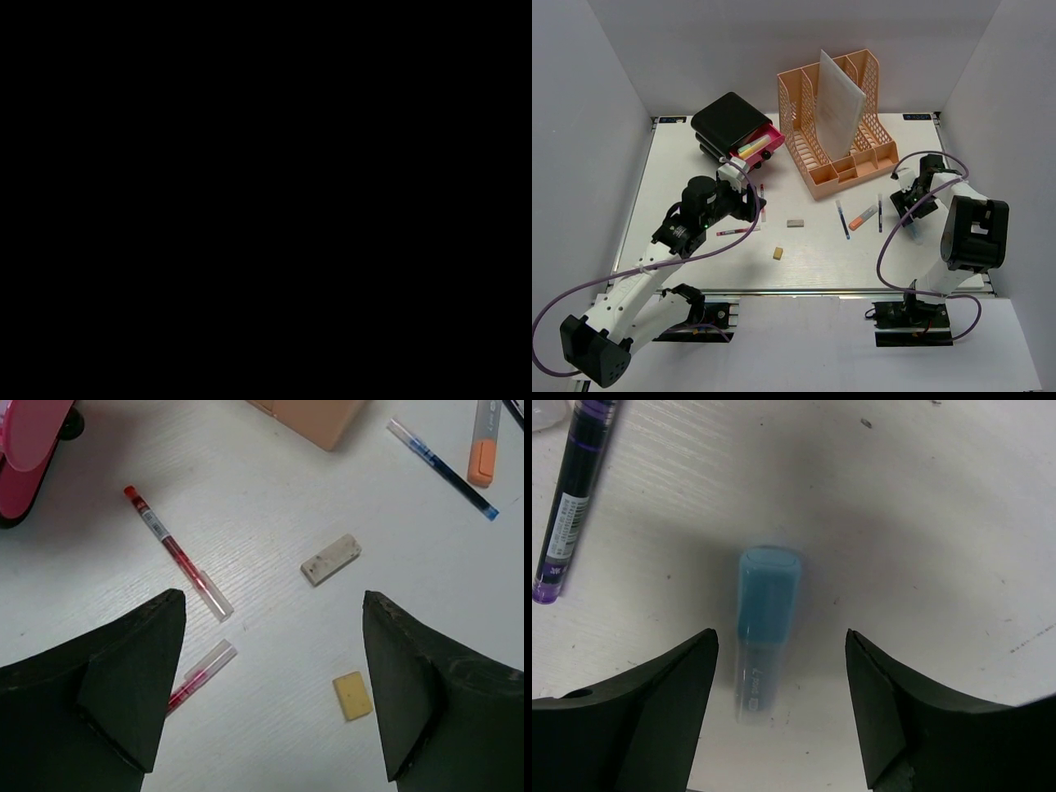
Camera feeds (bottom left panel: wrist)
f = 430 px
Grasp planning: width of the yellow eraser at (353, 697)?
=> 23 mm
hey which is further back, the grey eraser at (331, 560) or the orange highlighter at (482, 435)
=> the orange highlighter
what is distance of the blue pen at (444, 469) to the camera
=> 421 mm
